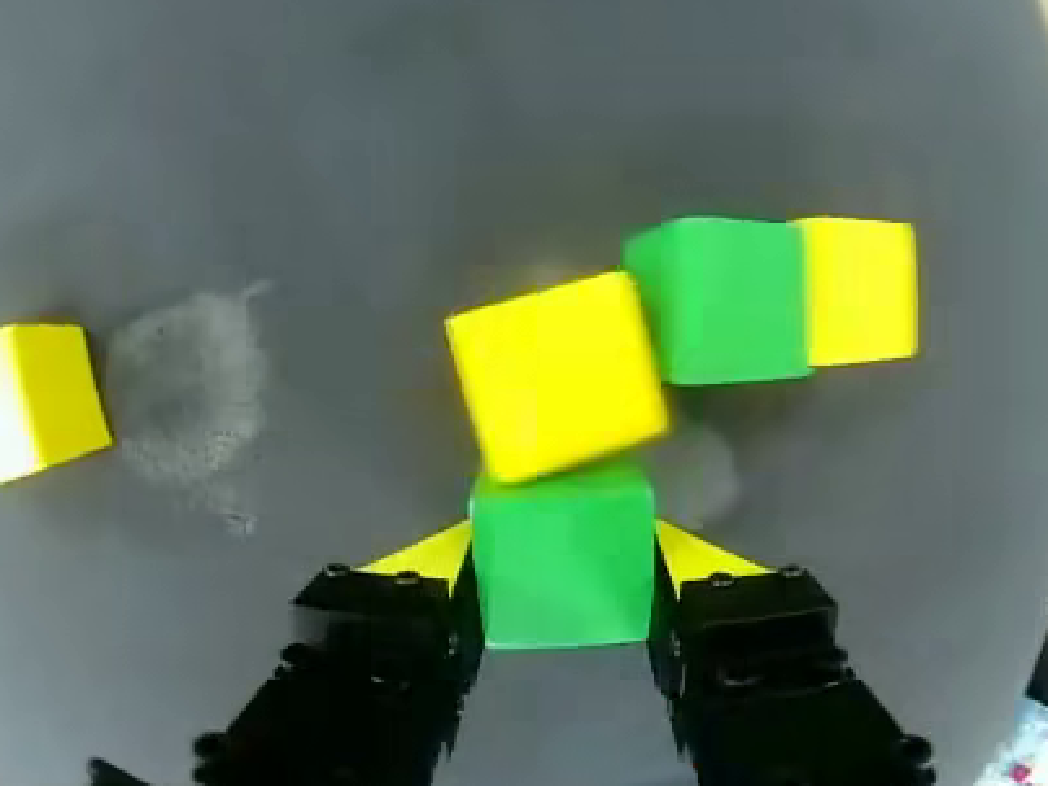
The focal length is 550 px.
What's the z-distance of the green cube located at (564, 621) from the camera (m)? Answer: 0.086 m
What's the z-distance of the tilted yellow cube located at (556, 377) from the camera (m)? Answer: 0.088 m
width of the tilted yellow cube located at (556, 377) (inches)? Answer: 1.3 in
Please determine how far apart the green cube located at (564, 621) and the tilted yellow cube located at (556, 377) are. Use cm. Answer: 4.3 cm
